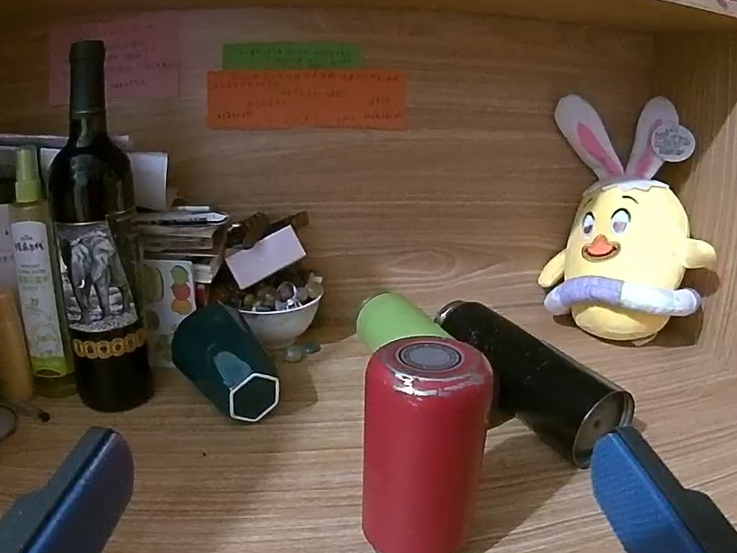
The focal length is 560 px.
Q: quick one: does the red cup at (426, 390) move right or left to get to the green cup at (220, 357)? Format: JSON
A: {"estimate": "left"}
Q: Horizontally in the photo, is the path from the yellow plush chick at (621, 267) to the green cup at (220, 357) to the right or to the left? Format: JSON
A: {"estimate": "left"}
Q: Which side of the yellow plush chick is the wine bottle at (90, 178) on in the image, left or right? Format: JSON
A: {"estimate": "left"}
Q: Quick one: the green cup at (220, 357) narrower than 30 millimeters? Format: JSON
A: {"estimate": false}
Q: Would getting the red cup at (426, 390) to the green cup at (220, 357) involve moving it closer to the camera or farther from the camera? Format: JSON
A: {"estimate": "farther"}
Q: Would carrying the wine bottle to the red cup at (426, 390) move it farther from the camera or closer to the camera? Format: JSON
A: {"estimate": "closer"}
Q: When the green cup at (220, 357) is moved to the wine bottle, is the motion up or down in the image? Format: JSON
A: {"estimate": "up"}
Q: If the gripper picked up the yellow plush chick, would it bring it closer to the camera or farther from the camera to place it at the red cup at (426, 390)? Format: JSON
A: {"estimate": "closer"}
